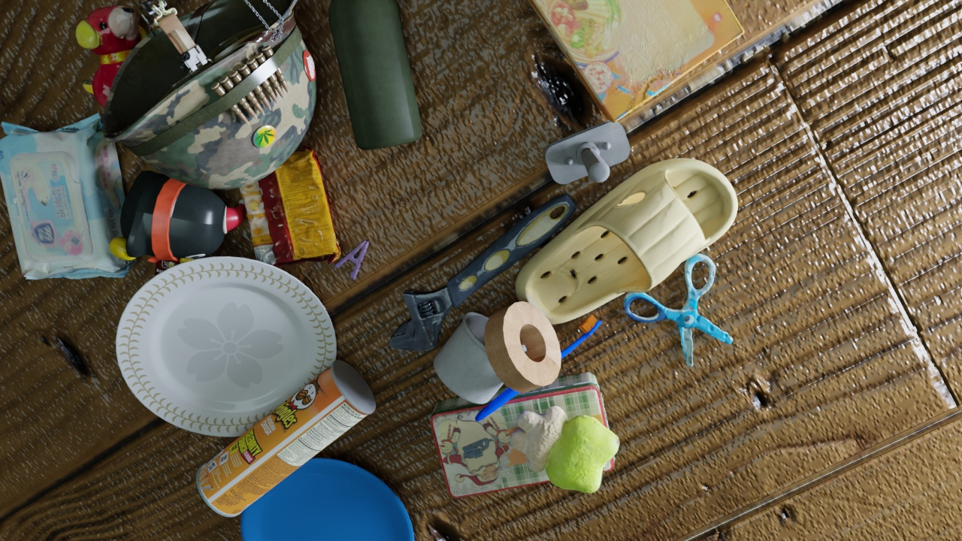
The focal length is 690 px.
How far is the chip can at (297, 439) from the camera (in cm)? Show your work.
Opposite edges: (204, 501), (364, 379)
True size across the view ≈ 23.9 cm
Apparent size = √((364 − 204)² + (501 − 379)²) = 201 px
Depth = focal length × true size ÷ apparent size = 690 × 23.9 ÷ 201 = 82.0 cm
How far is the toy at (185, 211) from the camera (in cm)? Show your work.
Opposite edges: (120, 217), (244, 217)
True size across the view ≈ 13.5 cm
Apparent size = 244 − 120 = 124 px
Depth = focal length × true size ÷ apparent size = 690 × 13.5 ÷ 124 = 75.1 cm
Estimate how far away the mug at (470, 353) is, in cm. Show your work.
Opposite edges: (470, 312), (470, 402)
True size across the view ≈ 10.3 cm
Apparent size = 402 − 312 = 90 px
Depth = focal length × true size ÷ apparent size = 690 × 10.3 ÷ 90 = 79.0 cm
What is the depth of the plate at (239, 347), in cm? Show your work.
Opposite edges: (115, 346), (336, 346)
True size across the view ≈ 25.9 cm
Apparent size = 336 − 115 = 221 px
Depth = focal length × true size ÷ apparent size = 690 × 25.9 ÷ 221 = 80.9 cm
